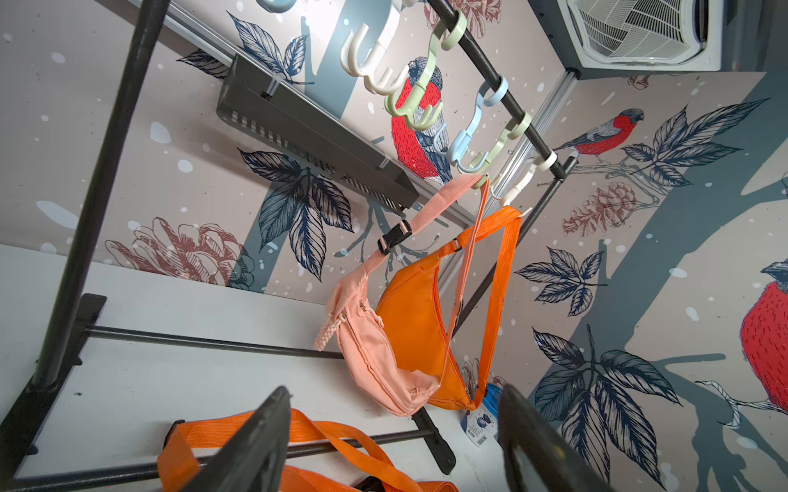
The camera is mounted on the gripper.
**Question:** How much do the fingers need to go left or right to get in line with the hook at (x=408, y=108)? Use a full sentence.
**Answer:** The off-center distance of the hook at (x=408, y=108) from the gripper centerline is 2.1cm to the right.

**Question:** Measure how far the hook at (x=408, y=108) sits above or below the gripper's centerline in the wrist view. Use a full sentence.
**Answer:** In the tool frame, the up-or-down offset from the tool line to the hook at (x=408, y=108) is 7.1cm up.

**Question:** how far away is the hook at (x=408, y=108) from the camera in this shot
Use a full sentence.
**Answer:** The distance from the camera to the hook at (x=408, y=108) is 33.5cm.

